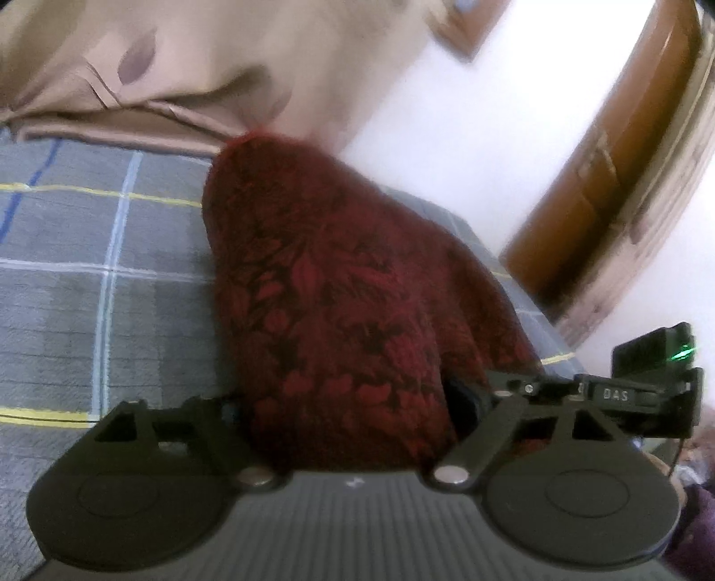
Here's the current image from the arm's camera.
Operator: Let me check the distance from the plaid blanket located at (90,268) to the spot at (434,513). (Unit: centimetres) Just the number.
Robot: 22.3
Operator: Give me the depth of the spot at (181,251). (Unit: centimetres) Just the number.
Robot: 22.5
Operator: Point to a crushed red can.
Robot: Not in frame
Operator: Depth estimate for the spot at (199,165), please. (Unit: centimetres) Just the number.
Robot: 34.2
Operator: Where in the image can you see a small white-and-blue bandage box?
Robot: Not in this picture
